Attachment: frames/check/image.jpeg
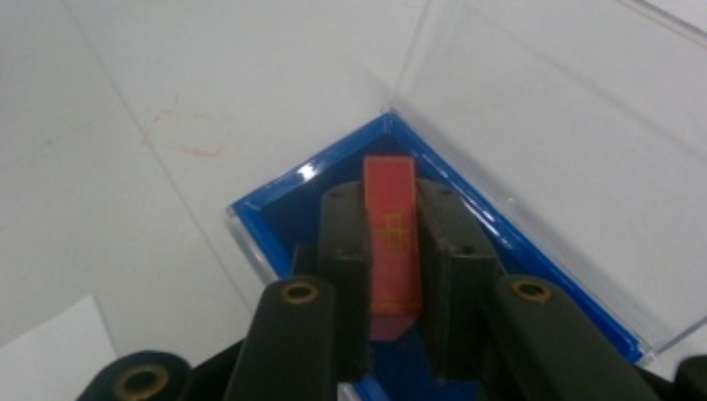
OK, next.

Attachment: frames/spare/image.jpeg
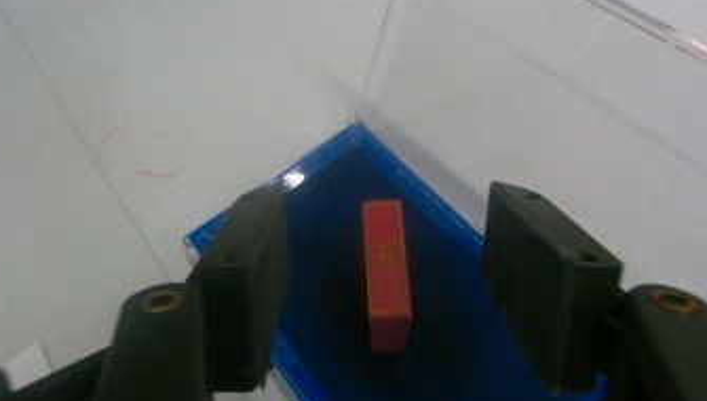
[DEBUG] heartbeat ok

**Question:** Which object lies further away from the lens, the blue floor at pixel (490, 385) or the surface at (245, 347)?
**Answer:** the blue floor at pixel (490, 385)

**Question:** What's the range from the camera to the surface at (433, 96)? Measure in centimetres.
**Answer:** roughly 21.8 centimeters

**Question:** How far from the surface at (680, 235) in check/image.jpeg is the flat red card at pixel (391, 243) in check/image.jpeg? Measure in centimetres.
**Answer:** roughly 15.4 centimeters

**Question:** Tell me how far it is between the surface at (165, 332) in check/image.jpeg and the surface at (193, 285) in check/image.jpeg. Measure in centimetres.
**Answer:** roughly 2.0 centimeters

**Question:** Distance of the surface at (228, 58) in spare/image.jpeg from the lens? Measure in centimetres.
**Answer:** roughly 24.0 centimeters

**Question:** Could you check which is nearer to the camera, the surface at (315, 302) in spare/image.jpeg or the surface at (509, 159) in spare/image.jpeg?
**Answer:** the surface at (315, 302) in spare/image.jpeg

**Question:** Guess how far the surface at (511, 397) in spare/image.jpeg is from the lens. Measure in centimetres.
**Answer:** roughly 13.7 centimeters

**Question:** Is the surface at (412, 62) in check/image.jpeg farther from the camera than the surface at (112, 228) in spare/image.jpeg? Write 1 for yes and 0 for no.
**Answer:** 1

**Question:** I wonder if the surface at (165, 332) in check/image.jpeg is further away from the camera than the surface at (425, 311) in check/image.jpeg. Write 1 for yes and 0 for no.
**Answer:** 1

